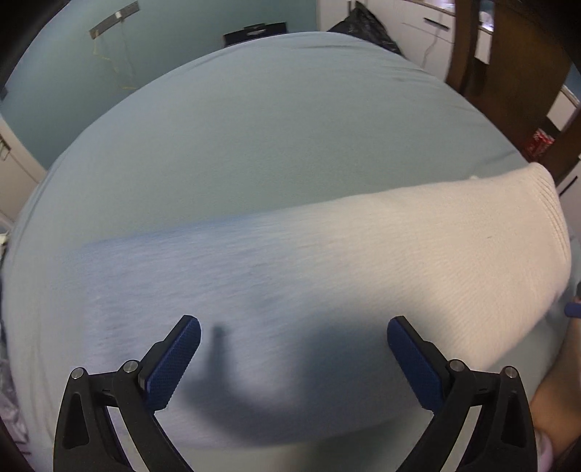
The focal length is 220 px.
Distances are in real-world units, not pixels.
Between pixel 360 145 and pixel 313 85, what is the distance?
0.544 feet

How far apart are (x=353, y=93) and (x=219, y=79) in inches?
10.30

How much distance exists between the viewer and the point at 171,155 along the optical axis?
0.794 feet

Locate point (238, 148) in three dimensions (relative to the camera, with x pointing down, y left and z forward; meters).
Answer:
(-0.117, 0.064, 0.232)

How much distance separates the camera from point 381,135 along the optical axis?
0.229 m

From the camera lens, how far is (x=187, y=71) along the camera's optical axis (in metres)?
0.383

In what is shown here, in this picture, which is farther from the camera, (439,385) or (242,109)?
(242,109)

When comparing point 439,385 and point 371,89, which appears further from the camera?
point 371,89

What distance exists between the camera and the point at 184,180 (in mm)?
218

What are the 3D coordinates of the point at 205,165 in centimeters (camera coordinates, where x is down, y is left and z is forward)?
(-9.6, 9.9, 22.4)

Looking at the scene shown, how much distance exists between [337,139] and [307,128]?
41 millimetres

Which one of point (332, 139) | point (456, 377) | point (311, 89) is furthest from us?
point (311, 89)

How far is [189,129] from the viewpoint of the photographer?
0.863ft

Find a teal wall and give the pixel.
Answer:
[163,43]

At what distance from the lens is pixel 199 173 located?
21.9 cm

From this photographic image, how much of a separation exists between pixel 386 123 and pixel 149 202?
0.304 meters

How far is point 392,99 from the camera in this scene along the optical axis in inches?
10.24

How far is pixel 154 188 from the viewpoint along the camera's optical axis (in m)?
0.221
